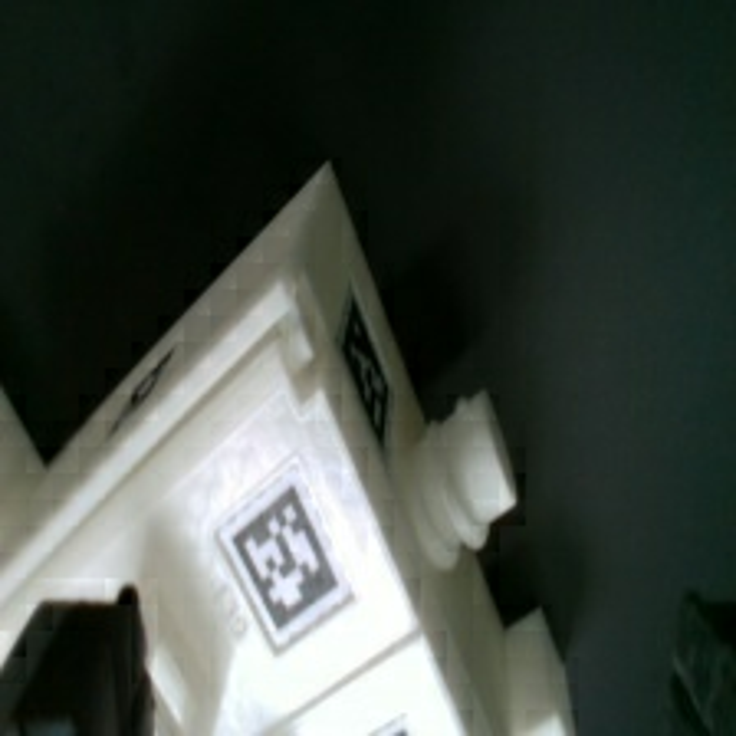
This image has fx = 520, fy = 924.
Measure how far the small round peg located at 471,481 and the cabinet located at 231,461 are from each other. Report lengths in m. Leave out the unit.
0.06

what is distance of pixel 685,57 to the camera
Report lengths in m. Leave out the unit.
0.14

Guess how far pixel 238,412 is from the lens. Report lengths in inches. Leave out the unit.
5

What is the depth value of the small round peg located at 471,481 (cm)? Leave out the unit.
14

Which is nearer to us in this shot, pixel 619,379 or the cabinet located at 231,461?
cabinet located at 231,461

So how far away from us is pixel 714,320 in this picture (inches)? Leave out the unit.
6

